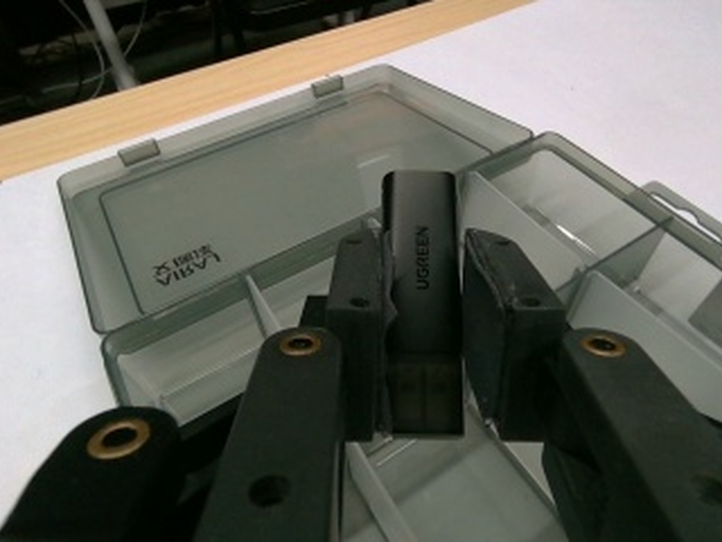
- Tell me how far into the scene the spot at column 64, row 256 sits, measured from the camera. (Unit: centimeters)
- ~23.2 centimeters.
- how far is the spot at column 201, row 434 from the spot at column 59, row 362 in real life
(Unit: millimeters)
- ~159 millimeters.
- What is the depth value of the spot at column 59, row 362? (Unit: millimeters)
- ~196 millimeters.
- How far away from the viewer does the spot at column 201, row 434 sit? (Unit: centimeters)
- ~7.0 centimeters.
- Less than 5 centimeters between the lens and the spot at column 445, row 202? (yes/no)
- No.
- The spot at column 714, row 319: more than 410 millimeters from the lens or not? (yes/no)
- No.
